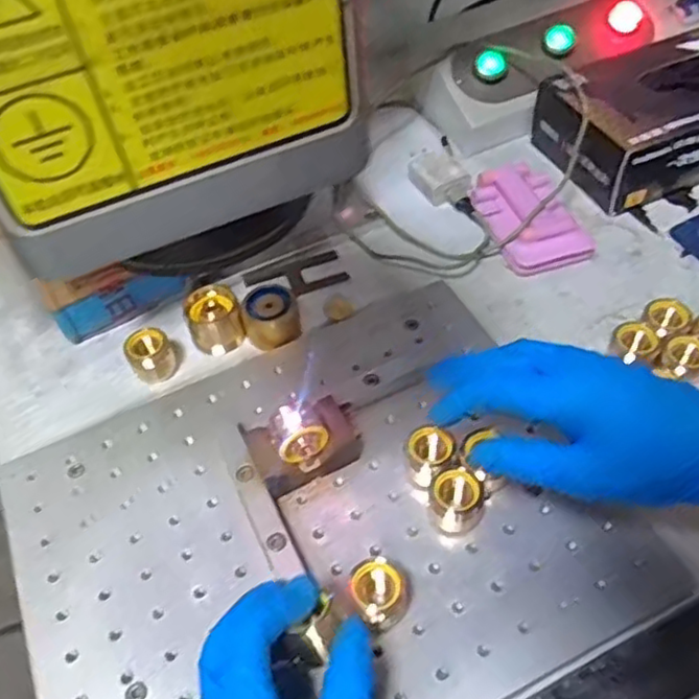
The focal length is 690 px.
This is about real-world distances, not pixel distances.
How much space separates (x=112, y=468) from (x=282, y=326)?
15.3cm

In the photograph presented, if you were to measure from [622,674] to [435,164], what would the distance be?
407mm

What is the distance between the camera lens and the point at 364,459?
44.1 centimetres

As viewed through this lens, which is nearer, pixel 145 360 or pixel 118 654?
pixel 118 654

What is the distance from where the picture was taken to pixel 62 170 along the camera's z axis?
0.509 ft

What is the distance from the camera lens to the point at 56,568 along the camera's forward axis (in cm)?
41.1

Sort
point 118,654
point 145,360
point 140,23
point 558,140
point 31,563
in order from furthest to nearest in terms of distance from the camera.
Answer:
point 558,140 → point 145,360 → point 31,563 → point 118,654 → point 140,23

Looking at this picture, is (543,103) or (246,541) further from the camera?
(543,103)

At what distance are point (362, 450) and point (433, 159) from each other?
0.932 ft

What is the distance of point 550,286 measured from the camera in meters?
0.532

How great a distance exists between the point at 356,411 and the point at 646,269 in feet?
0.840

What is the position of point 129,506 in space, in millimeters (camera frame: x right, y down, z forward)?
(-138, 98, 433)

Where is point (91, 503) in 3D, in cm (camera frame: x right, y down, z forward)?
(-16.3, 9.7, 43.8)

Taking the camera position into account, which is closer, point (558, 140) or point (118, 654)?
point (118, 654)

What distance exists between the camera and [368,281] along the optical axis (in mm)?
540

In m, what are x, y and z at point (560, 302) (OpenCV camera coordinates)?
(0.159, -0.035, 0.523)

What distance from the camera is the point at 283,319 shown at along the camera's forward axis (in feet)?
1.669

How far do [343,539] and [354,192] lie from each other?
0.300 metres

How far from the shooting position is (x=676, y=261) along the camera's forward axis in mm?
534

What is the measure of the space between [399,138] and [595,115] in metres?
0.184

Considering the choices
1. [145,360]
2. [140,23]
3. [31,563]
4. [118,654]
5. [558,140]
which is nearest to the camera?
[140,23]

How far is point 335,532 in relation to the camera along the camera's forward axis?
1.352ft

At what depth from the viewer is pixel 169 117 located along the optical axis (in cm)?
15.8
